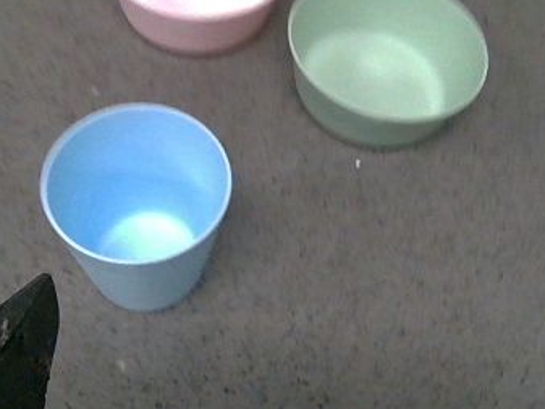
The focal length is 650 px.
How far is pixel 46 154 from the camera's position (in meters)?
0.360

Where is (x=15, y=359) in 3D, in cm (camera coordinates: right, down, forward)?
(-3.4, 2.0, 8.5)

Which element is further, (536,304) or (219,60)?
(219,60)

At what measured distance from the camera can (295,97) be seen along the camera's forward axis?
401 mm

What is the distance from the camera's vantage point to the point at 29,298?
0.091 metres

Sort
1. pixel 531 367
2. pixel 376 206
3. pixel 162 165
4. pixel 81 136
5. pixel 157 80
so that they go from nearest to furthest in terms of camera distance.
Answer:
pixel 81 136 → pixel 162 165 → pixel 531 367 → pixel 376 206 → pixel 157 80

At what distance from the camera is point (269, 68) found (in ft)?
1.346

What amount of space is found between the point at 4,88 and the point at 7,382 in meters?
0.336

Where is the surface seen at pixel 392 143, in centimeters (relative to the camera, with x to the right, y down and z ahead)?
(7.0, -3.7, 37.8)

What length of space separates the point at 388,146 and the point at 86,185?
17.8 cm

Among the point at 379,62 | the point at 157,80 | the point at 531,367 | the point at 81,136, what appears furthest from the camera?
the point at 379,62

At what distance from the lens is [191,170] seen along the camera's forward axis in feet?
1.001

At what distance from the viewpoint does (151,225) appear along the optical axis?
1.110ft

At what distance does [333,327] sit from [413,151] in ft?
0.409

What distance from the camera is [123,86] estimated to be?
39.1 cm

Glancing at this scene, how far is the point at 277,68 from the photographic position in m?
0.411

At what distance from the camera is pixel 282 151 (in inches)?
14.93

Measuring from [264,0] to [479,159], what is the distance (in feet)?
0.532

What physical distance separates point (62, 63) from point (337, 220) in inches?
7.73

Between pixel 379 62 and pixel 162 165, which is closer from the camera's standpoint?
pixel 162 165

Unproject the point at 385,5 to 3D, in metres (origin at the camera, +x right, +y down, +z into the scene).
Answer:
(0.074, -0.130, 0.413)

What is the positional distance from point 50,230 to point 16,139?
64 mm

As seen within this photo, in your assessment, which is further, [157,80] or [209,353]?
[157,80]
